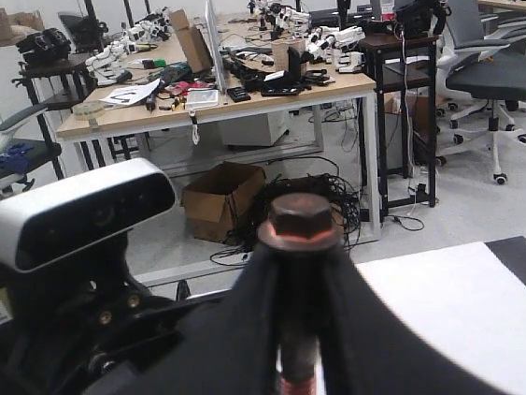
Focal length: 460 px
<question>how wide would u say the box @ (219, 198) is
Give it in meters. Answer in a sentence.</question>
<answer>The physical width of the box @ (219, 198) comes out to 0.431 meters.</answer>
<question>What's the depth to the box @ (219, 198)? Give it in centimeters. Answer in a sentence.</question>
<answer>The box @ (219, 198) sits 207.0 centimeters from the camera.</answer>
